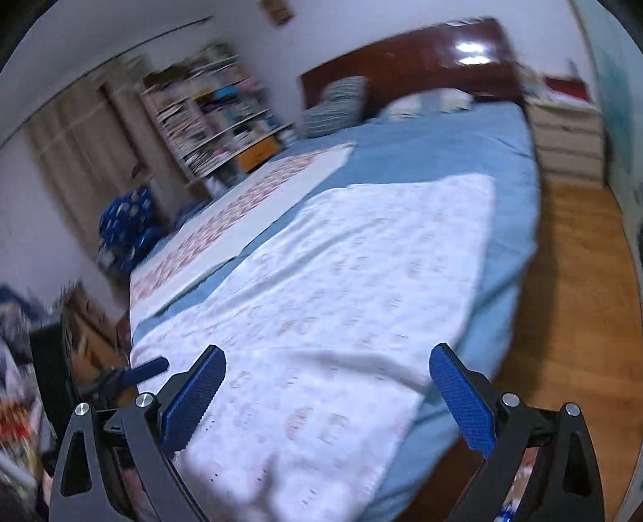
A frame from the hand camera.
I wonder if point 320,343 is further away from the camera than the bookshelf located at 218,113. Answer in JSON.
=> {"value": false}
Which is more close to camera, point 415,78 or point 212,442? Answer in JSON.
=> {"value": "point 212,442"}
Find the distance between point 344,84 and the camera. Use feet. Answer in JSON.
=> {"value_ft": 5.8}
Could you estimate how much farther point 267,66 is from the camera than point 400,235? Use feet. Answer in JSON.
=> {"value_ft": 6.0}
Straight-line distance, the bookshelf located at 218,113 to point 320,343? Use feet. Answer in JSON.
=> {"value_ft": 9.3}
